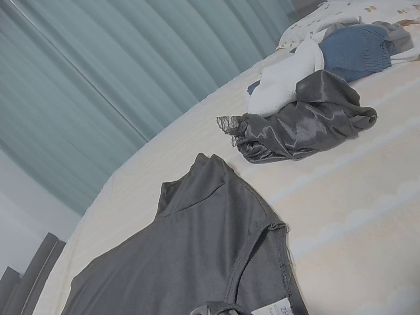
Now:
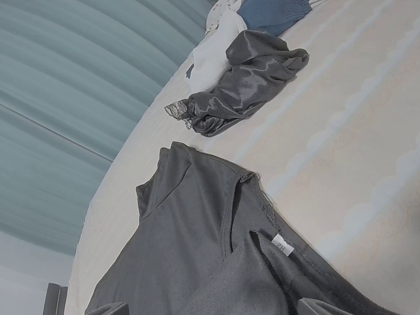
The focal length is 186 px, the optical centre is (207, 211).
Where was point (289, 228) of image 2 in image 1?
[299, 297]
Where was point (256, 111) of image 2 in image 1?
[307, 157]
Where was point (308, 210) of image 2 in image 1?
[324, 286]
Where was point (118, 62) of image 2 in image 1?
[183, 49]
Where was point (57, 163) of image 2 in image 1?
[95, 125]
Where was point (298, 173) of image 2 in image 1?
[327, 243]
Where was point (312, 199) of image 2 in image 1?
[331, 277]
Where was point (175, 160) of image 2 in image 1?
[210, 173]
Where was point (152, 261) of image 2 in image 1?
[155, 264]
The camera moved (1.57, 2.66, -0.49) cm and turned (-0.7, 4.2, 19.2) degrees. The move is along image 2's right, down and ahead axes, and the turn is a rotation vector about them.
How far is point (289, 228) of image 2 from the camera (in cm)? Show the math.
In image 1: (299, 297)
Lens distortion: too large to triangulate
Depth ≈ 14.3 cm
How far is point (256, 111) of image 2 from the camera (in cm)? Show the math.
In image 1: (307, 157)
Lens distortion: too large to triangulate
Depth ≈ 23.5 cm
